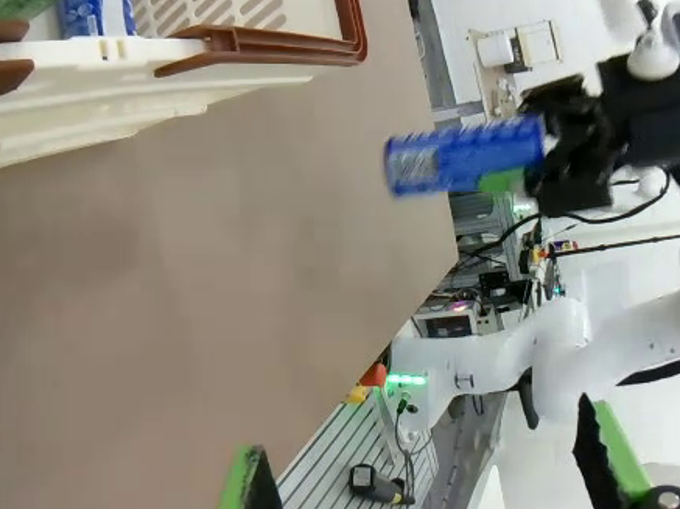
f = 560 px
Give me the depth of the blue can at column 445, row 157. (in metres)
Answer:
Around 0.453 metres.
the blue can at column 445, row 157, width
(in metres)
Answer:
I'd put it at 0.053 metres.
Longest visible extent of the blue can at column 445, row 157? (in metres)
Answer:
It's 0.133 metres long.
